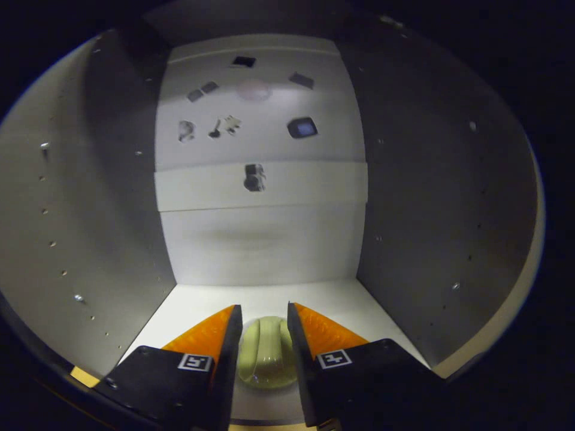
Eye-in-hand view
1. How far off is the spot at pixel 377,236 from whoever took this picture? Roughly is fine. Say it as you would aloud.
twenty-nine centimetres
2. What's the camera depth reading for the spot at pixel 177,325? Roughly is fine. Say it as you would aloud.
twenty-one centimetres
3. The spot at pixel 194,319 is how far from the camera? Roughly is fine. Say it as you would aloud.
twenty-three centimetres
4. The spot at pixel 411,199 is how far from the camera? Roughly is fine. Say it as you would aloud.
twenty centimetres
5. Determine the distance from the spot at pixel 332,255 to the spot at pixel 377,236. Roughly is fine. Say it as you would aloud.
nine centimetres
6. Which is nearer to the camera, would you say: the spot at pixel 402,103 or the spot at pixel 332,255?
the spot at pixel 402,103
